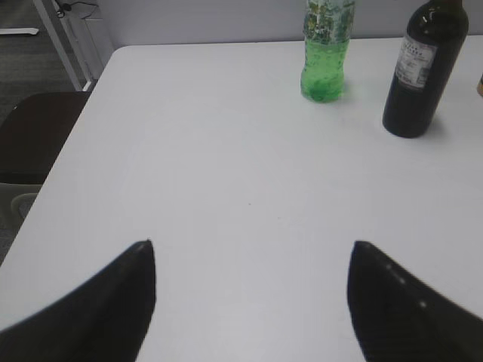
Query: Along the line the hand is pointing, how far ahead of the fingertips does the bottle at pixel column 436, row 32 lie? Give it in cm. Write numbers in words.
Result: thirty-one centimetres
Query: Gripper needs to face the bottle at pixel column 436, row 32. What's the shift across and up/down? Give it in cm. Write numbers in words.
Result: right nineteen centimetres, then up seven centimetres
